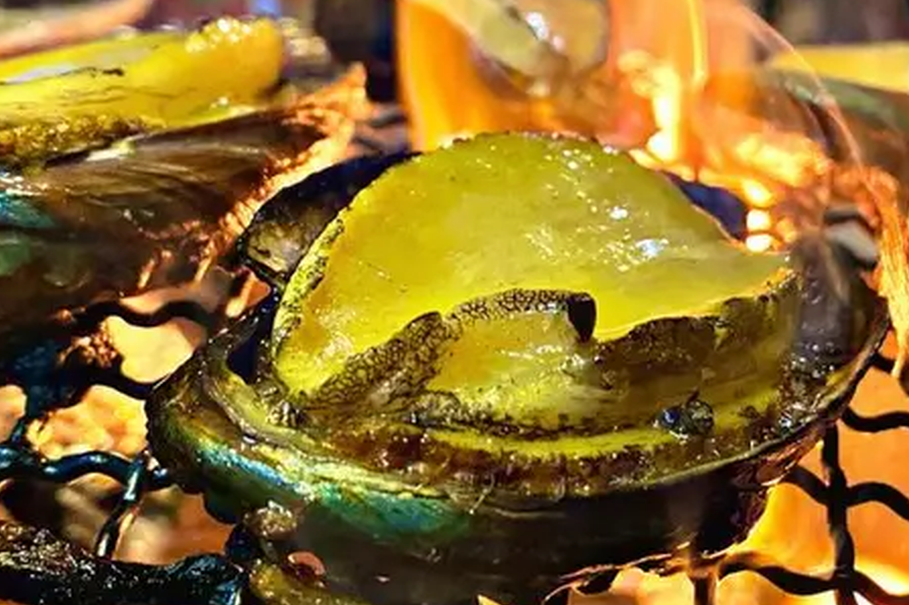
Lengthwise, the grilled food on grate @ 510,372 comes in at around 8.5 cm.
